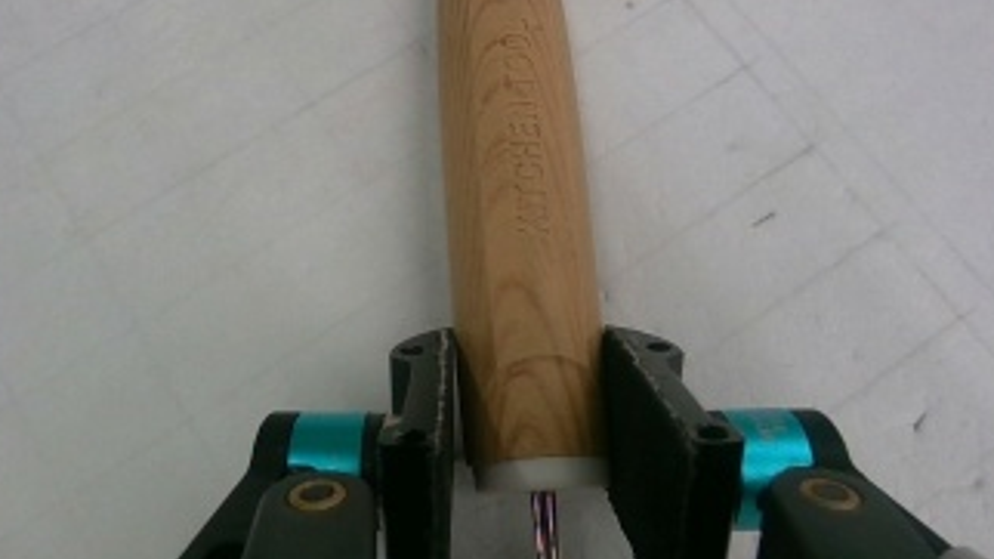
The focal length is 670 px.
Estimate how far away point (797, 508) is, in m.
0.062
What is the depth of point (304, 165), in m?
0.121
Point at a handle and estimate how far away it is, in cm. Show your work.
Location: (526, 307)
Opposite edges: (453, 244), (588, 231)
Apparent span = √((588 − 453)² + (244 − 231)²) = 136 px
Physical span ≈ 1.9 cm
Distance from the camera = focal length × physical span ÷ apparent span = 670 × 1.9 ÷ 136 = 9.4 cm
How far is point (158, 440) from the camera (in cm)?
11.2
